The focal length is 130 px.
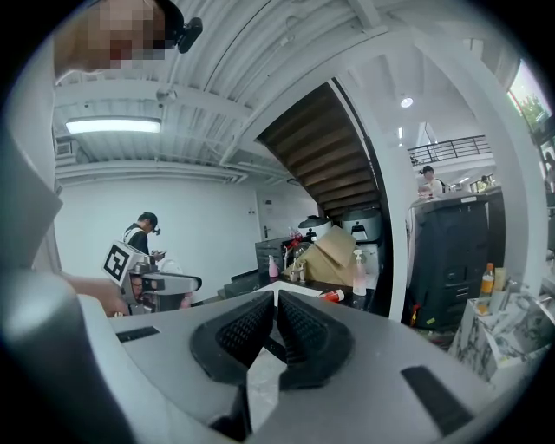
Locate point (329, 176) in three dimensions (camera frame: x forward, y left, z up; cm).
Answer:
(216.6, -89.9, 82.8)

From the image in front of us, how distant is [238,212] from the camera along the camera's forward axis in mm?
2966

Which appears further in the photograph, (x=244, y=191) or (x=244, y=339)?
(x=244, y=191)

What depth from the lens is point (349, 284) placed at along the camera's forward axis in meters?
0.77

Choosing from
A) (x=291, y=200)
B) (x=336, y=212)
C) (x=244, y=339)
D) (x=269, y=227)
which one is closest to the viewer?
(x=244, y=339)

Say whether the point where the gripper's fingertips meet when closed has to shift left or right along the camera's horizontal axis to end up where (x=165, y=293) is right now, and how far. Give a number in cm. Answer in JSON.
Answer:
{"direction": "left", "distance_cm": 18.5}

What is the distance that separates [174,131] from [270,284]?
7.853 ft

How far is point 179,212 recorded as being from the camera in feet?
7.04

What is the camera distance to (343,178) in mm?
2185

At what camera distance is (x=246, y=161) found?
2646mm

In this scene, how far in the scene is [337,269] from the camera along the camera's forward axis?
0.81 meters

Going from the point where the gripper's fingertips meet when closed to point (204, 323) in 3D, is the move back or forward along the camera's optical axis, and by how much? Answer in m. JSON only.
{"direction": "back", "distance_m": 0.055}

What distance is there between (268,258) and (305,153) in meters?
1.70

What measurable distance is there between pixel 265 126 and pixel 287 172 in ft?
5.35

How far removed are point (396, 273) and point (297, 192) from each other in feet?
12.92

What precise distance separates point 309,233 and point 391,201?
1321mm

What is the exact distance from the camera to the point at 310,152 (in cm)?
187.9

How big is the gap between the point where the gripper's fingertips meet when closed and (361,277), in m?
0.73

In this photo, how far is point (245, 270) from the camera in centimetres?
289.2

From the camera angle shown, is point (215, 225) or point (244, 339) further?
point (215, 225)

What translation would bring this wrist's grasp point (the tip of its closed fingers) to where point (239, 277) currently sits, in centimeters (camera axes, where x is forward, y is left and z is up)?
(262.9, 86.2, -118.0)

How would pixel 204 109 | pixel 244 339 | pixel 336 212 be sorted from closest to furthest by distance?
pixel 244 339 → pixel 204 109 → pixel 336 212

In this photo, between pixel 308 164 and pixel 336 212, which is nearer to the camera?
pixel 308 164

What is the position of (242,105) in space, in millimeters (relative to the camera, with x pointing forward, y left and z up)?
(1335, 473, 1540)

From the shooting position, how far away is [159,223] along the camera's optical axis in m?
1.88

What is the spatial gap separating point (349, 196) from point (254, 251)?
2488mm

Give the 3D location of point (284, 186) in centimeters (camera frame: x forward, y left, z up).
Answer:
(405.9, -20.0, 117.7)
